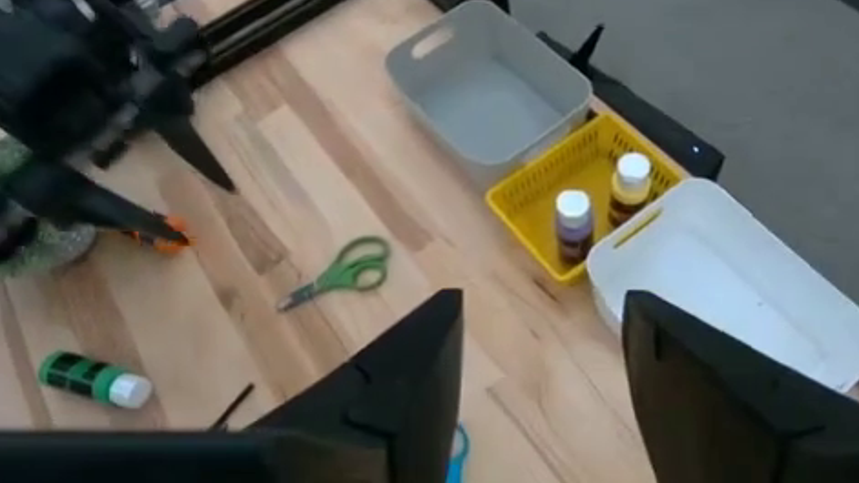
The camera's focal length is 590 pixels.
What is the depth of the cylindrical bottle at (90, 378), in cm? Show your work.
Physical span ≈ 10.5 cm
Opposite edges: (42, 363), (149, 396)
Span in pixels = √((149 − 42)² + (396 − 363)²) = 112 px
Distance from the camera = focal length × physical span / span in pixels = 590 × 10.5 / 112 = 55.3 cm
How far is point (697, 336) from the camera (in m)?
0.08
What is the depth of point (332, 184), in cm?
64.3
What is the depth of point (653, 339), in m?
0.09
